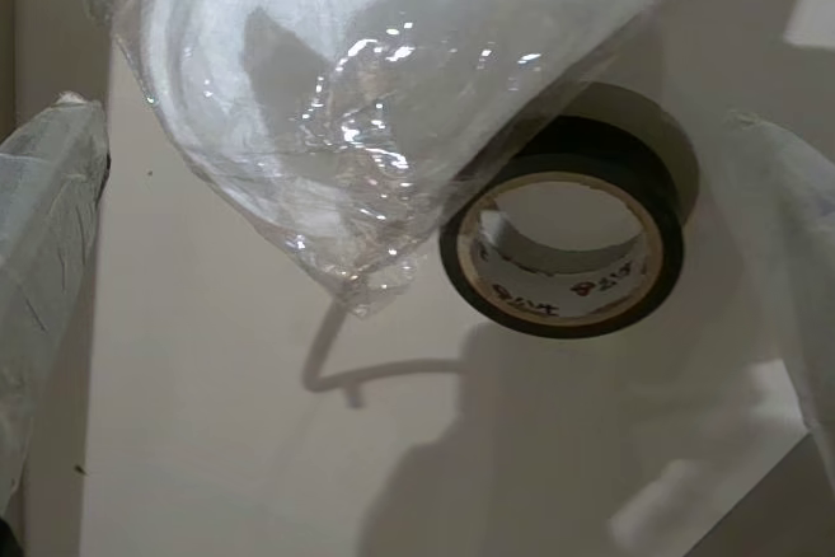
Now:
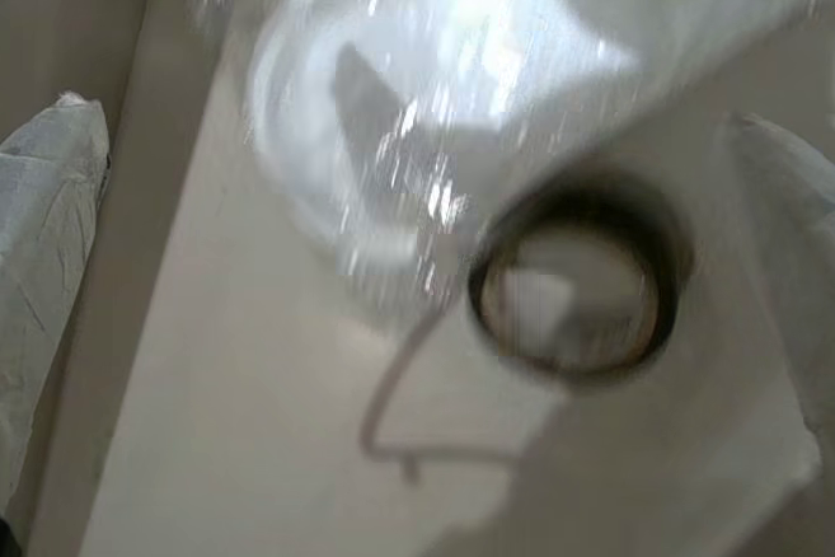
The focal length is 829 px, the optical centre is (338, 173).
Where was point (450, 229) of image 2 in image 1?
[405, 194]
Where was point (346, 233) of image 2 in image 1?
[283, 209]
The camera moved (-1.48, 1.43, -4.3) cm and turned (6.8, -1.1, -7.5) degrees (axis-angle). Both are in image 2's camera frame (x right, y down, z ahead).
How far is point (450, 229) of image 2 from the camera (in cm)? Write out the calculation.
Same point in image 1: (405, 194)
Lens distortion: small
Corrected for the turn = (405, 194) rotated by (-6.8, 1.1, 7.5) degrees = (412, 303)
Disparity in y = 303 - 229 = 74 px
Pixels from centre = 303 - 173 = 130 px
Depth = (focal length * move down - pixels from centre * move ahead) / disparity = (829 * 1.43 - 130 * (-4.3)) / 74 = (1185.47 - (-559)) / 74 = 1744.47 / 74 = 23.6 cm
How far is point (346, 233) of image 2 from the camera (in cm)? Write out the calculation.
Same point in image 1: (283, 209)
Lens distortion: small
Corrected for the turn = (283, 209) rotated by (-6.8, 1.1, 7.5) degrees = (288, 302)
Disparity in y = 302 - 233 = 69 px
Pixels from centre = 302 - 173 = 129 px
Depth = (focal length * move down - pixels from centre * move ahead) / disparity = (829 * 1.43 - 129 * (-4.3)) / 69 = (1185.47 - (-554.7)) / 69 = 1740.17 / 69 = 25.2 cm
